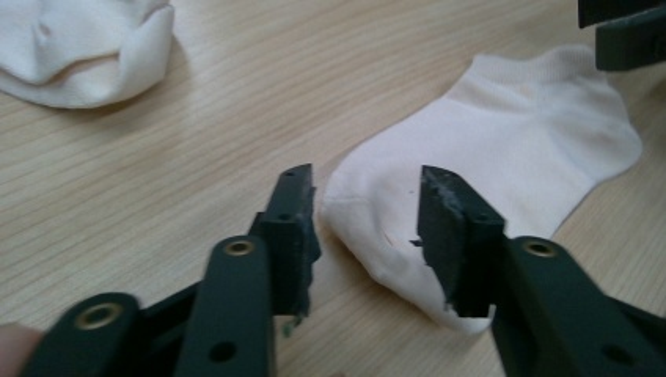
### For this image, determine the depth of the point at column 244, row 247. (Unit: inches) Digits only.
2.8

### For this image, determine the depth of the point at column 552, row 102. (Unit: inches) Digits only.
7.1

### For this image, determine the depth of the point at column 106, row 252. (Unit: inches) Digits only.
4.4

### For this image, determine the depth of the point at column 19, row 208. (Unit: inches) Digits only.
4.6

